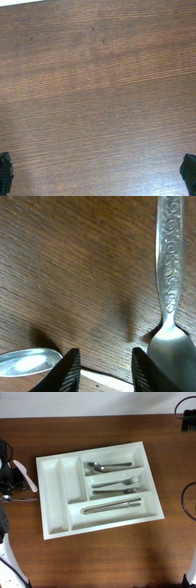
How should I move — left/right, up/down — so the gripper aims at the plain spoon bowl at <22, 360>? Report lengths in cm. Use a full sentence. The lateral and vertical move bringing the gripper in line with the plain spoon bowl at <22, 360> is 4.5 centimeters left and 0.1 centimeters down.
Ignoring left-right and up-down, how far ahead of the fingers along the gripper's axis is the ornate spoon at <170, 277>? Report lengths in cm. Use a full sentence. Only counting the approach direction, the ornate spoon at <170, 277> is forward of the fingertip plane by 0.6 centimeters.
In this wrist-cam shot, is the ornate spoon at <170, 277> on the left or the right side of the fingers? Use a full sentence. Relative to my fingers, the ornate spoon at <170, 277> is on my right.
